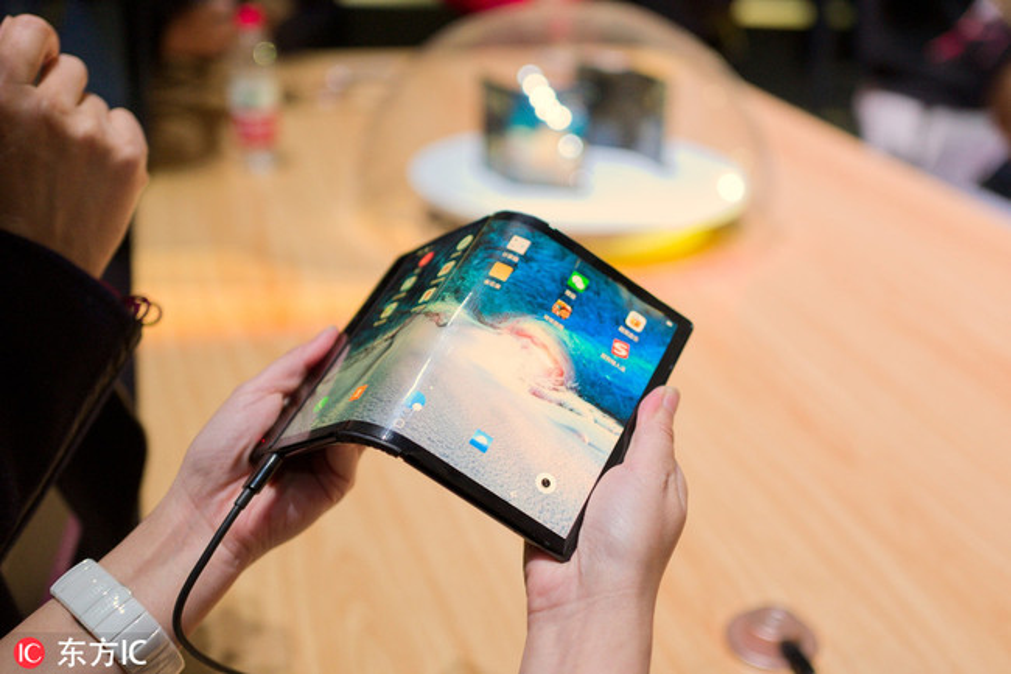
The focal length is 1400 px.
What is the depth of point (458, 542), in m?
0.77
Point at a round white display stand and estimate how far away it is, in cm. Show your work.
Location: (598, 195)
Edges: (408, 176), (747, 195)
Size in pixels = sqrt((747 - 408)**2 + (195 - 176)**2) = 340 px
True size ~ 27.7 cm
Depth = focal length * true size / size in pixels = 1400 * 27.7 / 340 = 114.1 cm
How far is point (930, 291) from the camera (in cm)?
105.3
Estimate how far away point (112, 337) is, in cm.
68.5
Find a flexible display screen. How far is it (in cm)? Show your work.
Location: (500, 369)
Edges: (310, 391), (683, 344)
Size in pixels = sqrt((683 - 310)**2 + (391 - 344)**2) = 376 px
True size ~ 16.1 cm
Depth = focal length * true size / size in pixels = 1400 * 16.1 / 376 = 59.9 cm
